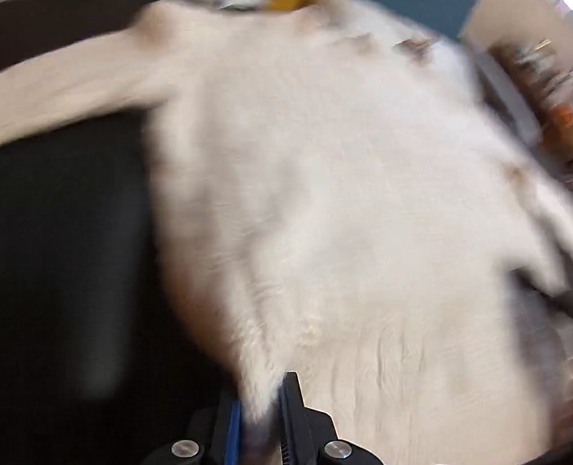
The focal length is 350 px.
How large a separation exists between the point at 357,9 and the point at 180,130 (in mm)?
756

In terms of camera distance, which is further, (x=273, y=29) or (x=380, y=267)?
(x=273, y=29)

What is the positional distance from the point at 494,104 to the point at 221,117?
867 mm

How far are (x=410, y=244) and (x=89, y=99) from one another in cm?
24.8

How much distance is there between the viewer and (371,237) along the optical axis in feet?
0.72

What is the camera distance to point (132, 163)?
196mm

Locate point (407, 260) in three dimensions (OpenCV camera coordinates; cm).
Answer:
(8.0, 1.6, 21.8)

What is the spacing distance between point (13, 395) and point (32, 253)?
76 mm

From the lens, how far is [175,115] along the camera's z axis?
0.719ft

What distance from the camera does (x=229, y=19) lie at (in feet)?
1.06

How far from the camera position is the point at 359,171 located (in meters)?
0.25

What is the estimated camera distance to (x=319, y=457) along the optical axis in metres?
0.07

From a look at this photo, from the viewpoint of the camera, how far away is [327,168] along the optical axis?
240mm

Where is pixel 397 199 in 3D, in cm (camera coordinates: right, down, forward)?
(8.3, -2.6, 25.0)

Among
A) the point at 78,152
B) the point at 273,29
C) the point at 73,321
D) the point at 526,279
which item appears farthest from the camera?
the point at 273,29

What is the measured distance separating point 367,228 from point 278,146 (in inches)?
3.20

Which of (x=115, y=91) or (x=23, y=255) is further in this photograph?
(x=115, y=91)

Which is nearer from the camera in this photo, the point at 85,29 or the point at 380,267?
the point at 380,267

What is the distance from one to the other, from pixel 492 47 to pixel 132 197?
160.1 cm

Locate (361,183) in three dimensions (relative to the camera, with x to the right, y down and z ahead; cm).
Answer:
(5.4, -3.6, 24.4)

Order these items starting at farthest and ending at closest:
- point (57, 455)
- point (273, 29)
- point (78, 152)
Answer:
point (273, 29) > point (78, 152) > point (57, 455)

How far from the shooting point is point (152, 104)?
0.22 meters

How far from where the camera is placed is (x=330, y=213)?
0.711ft
